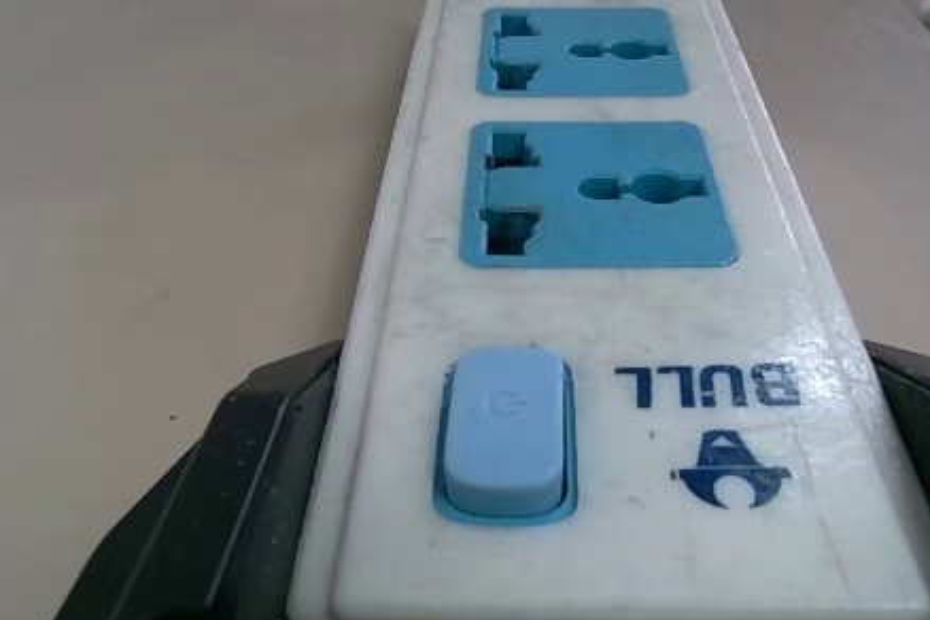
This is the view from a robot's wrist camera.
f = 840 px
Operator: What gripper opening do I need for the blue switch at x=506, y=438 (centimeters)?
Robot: about 1.2 cm
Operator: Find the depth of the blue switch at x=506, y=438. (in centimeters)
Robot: about 7.4 cm
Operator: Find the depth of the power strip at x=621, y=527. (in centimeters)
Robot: about 7.1 cm
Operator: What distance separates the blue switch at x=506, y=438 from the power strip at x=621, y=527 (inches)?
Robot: about 0.5 in
